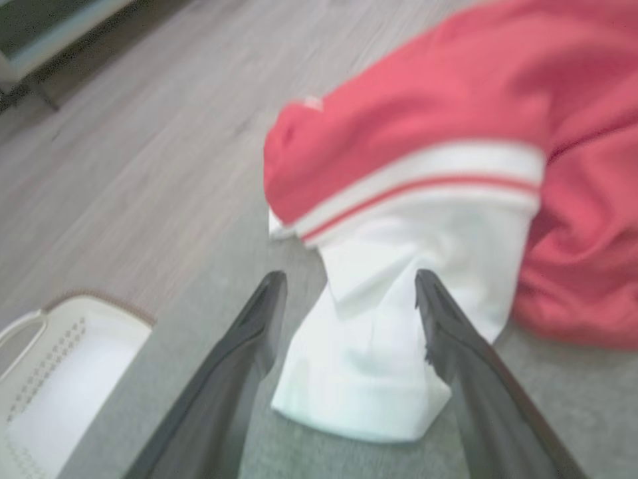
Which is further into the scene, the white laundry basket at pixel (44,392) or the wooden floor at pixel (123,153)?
The wooden floor, by depth.

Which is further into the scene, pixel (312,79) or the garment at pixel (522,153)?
Pixel (312,79), by depth.

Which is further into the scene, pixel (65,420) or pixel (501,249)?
Pixel (65,420), by depth.

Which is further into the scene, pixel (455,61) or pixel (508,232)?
Pixel (455,61), by depth.

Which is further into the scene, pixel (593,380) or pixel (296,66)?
Pixel (296,66), by depth.

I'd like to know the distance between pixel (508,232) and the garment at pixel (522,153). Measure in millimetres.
~25 mm

